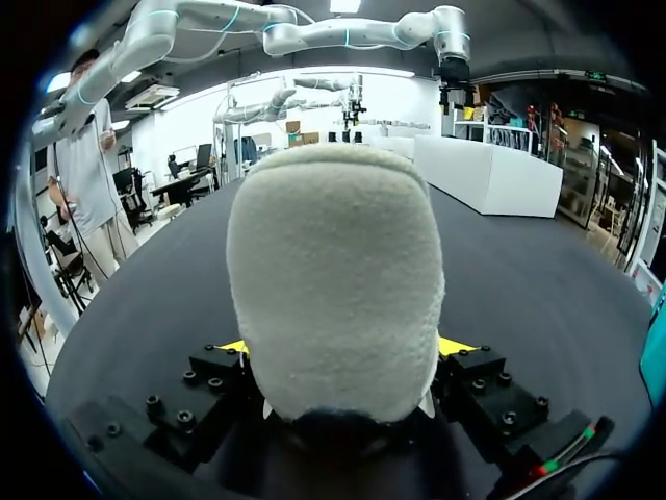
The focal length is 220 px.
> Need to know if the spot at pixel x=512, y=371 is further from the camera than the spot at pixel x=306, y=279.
yep
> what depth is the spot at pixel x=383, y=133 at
3.41 m
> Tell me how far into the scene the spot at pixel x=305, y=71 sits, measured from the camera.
3.19 m
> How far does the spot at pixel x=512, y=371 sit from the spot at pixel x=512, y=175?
0.39 m
